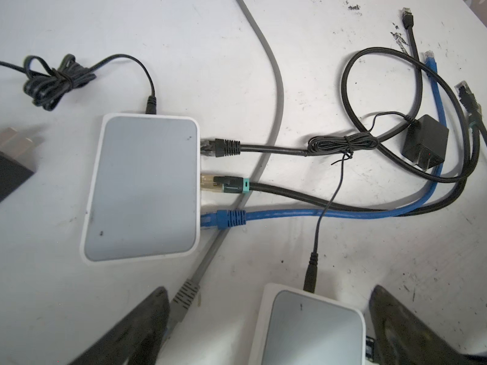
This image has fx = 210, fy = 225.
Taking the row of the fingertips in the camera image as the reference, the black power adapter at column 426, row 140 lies above it.
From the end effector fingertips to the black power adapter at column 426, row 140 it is 10 inches.
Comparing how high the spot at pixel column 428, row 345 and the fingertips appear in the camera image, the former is lower.
